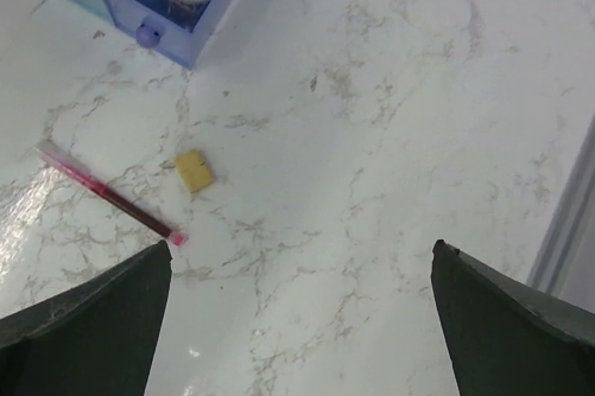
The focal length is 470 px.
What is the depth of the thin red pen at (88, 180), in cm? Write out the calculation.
Real span: about 14.1 cm
Opposite edges: (38, 145), (180, 244)
Span in pixels = sqrt((180 - 38)^2 + (244 - 145)^2) = 173 px
Depth = focal length * real span / span in pixels = 470 * 14.1 / 173 = 38.3 cm
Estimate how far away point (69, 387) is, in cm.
8.8
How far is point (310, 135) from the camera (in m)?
0.427
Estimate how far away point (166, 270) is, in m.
0.151
